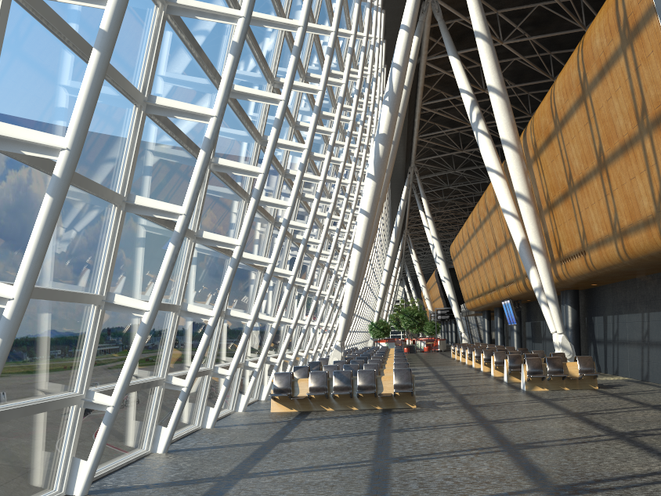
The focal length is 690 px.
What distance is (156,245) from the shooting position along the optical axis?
30.3 feet

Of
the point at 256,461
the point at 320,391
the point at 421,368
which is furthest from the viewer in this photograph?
the point at 421,368

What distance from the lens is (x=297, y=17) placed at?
48.4ft

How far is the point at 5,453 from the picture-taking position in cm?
636

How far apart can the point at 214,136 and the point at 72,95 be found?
166cm

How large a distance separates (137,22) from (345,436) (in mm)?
6826

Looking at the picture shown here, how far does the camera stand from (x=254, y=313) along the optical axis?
13.0m

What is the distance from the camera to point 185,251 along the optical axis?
10.4 m

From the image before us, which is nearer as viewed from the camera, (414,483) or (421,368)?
(414,483)

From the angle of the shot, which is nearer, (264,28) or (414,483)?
(414,483)

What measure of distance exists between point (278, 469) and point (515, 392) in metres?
10.7

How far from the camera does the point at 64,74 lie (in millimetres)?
6369

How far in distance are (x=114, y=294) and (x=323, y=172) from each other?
8.77 m

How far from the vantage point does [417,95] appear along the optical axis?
128 feet

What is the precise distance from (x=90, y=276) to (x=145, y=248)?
1.43 m

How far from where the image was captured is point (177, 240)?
7714mm

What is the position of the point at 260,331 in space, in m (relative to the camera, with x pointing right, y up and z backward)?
(-1.75, -2.10, -17.22)

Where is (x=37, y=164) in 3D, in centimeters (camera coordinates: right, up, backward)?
(-245, 69, -602)

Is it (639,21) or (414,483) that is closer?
(414,483)

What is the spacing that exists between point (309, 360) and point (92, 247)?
22074mm

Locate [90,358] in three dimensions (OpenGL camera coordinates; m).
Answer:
(-2.66, -1.22, -7.65)

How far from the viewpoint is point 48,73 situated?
6127mm

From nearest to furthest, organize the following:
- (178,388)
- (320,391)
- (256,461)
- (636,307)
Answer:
(256,461) → (178,388) → (320,391) → (636,307)
